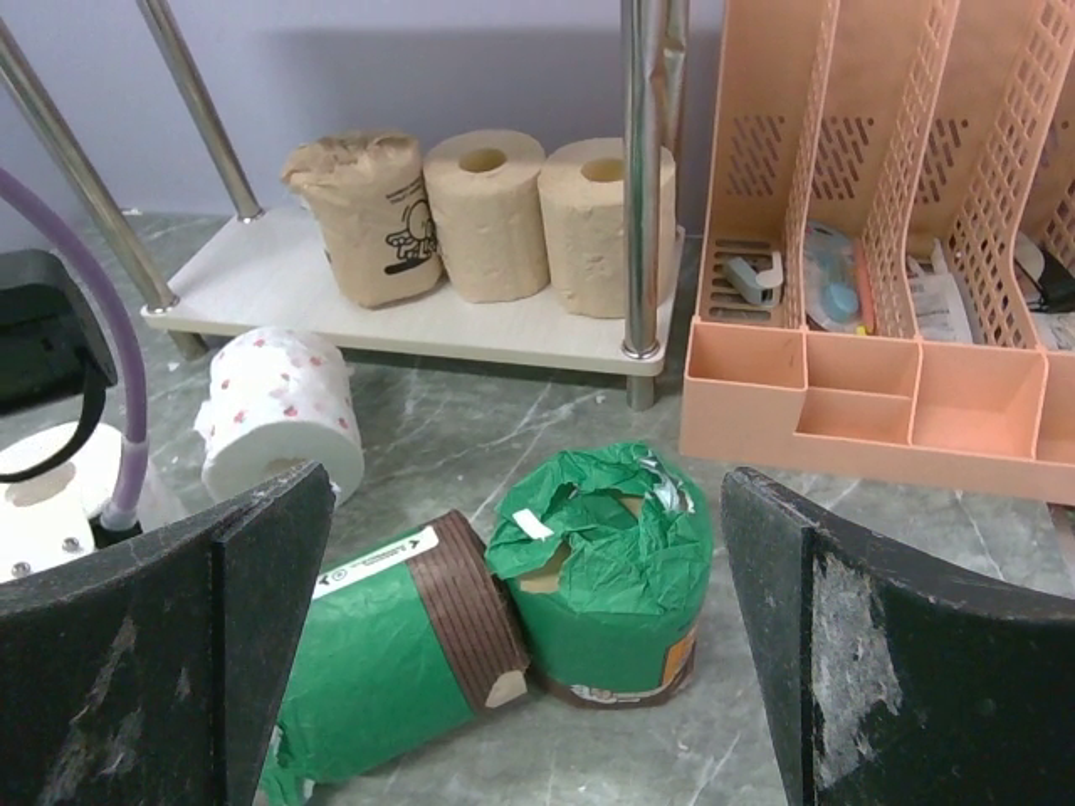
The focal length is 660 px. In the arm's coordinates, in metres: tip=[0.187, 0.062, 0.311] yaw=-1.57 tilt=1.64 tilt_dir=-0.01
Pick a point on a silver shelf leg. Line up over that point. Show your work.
Silver shelf leg: at (642, 185)
Going straight down, the gripper lands at: (603, 801)
Gap right in the image ≈ 0.051 m
Gap up in the image ≈ 0.298 m
Image right, in the arm's axes = (cos(yaw), sin(yaw)) = (cos(-1.57), sin(-1.57)) = (0.001, -1.000)
Image up, in the arm's axes = (-sin(yaw), cos(yaw)) = (1.000, 0.001)
Move = gap right × image right + gap up × image up = 0.051 × (0.001, -1.000) + 0.298 × (1.000, 0.001) = (0.298, -0.051) m
Target = tip + move = (0.187, 0.062) + (0.298, -0.051) = (0.485, 0.011) m
Length of the move = √(0.298² + (-0.051)²) = 0.302 m
Lined up to begin with (within 0.02 m)? 0.302 ≥ 0.02, so no
